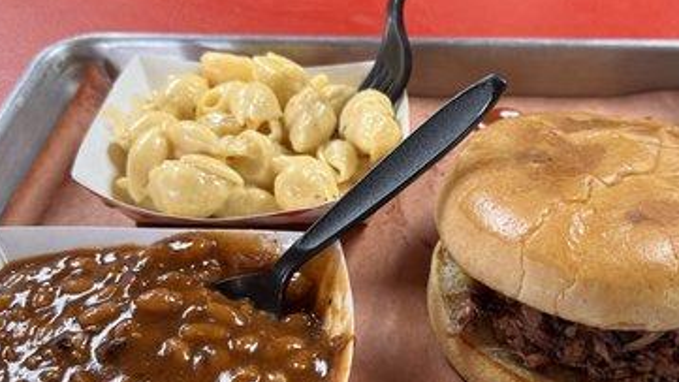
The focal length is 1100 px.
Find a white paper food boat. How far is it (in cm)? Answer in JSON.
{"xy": [151, 81], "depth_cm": 47.2}
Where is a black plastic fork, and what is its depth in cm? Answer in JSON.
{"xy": [369, 191], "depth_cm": 36.7}
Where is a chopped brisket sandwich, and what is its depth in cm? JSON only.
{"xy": [617, 279], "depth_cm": 32.8}
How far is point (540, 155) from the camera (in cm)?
37.2
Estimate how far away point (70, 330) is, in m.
0.345
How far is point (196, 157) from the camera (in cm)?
39.9
